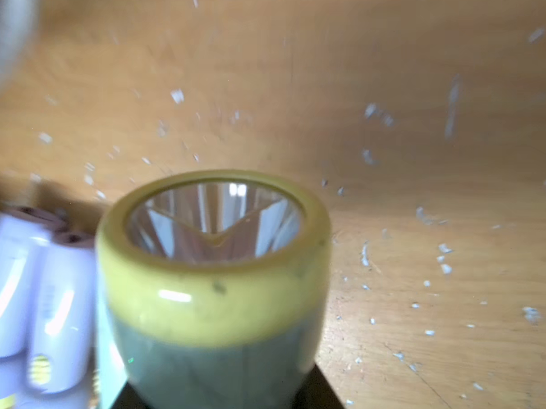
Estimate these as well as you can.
Query: In this picture, how far from the camera is point (497, 344) in mm? Roughly is fine. Tell me briefly.
Result: Roughly 201 millimetres.
Query: What's the camera depth reading for point (268, 150) in mm? Roughly is fine. Answer in a sentence.
Result: The camera is 190 millimetres from point (268, 150).
Query: If you stretched a string from point (358, 408) straight to point (372, 61), how long would it be in mm? Roughly is fine. Tell me briefly.
Result: roughly 194 millimetres
Query: What's the camera depth reading for point (358, 408) in mm? Roughly is fine. Answer in a sentence.
Result: That's 206 millimetres.
Query: Please give distance of point (35, 376) from point (268, 150). Report lengths in mm. Roughly is fine. Tell me briefly.
Result: ~190 millimetres
Query: From where this photo was taken, how far away is point (412, 322) in mm? Roughly is fine. Tell me briefly.
Result: Somewhere near 200 millimetres.
Query: I'd like to know the distance between point (412, 322) and point (402, 61). Report lengths in mm. Roughly is fine. Tell me briefly.
Result: Straight line: 141 millimetres.
